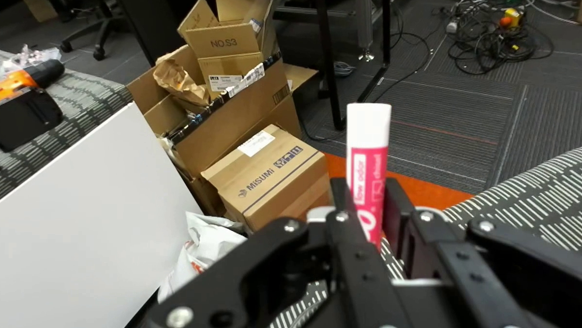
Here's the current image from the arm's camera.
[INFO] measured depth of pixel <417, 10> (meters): 1.85
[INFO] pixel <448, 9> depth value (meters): 1.79
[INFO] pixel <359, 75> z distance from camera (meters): 1.54
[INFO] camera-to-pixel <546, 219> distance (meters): 0.33
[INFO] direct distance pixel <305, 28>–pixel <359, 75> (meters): 0.56
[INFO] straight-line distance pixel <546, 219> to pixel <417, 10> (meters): 1.79
